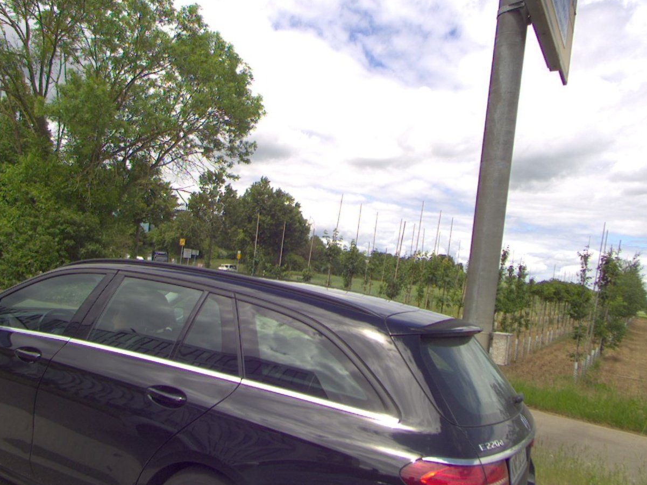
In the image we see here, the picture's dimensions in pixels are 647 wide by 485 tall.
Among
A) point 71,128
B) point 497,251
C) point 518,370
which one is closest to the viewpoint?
point 518,370

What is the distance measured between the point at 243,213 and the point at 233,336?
5177 cm

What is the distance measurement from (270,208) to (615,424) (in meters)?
51.0

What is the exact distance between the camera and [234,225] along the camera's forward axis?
52.6 metres

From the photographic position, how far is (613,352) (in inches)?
1103

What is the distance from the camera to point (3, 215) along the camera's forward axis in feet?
58.2

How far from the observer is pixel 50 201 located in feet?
60.8

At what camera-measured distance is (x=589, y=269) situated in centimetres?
1467

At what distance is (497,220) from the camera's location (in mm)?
5401

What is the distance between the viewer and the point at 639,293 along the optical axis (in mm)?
31336

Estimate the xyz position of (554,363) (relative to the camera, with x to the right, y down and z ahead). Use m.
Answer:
(8.73, 4.45, 20.40)

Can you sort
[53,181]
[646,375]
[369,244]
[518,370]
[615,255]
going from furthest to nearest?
[369,244], [615,255], [646,375], [53,181], [518,370]

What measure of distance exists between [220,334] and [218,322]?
0.09m

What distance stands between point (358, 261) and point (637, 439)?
10608 mm

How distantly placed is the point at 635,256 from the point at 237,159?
26360mm

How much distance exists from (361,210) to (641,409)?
10618mm

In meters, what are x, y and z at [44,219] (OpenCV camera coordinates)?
(-9.39, -0.74, 17.45)

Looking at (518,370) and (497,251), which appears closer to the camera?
(518,370)

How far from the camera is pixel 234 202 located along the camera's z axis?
51401mm

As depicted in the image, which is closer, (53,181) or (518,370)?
(518,370)

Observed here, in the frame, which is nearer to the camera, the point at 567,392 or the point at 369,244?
the point at 567,392

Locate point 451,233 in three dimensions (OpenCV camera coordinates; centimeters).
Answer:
(469, -30, 1984)

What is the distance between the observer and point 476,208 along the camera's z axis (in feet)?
18.0
